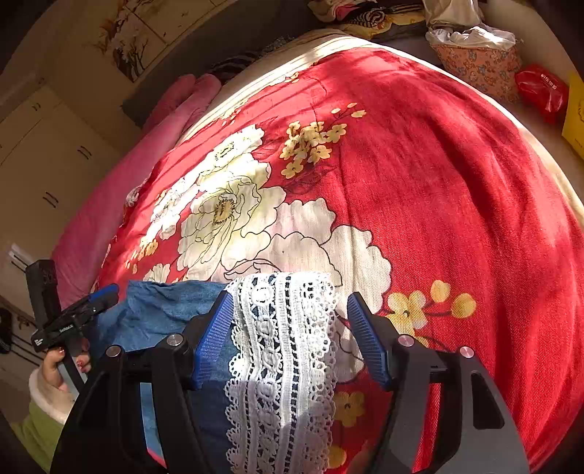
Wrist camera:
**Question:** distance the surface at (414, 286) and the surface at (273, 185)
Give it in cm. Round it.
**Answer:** 17

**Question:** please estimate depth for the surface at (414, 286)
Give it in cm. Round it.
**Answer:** 11

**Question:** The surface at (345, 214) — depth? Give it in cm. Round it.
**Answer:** 16

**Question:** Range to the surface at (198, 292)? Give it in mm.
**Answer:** 170

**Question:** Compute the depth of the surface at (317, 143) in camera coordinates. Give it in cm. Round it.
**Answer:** 22

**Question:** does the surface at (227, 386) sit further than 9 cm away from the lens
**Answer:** Yes

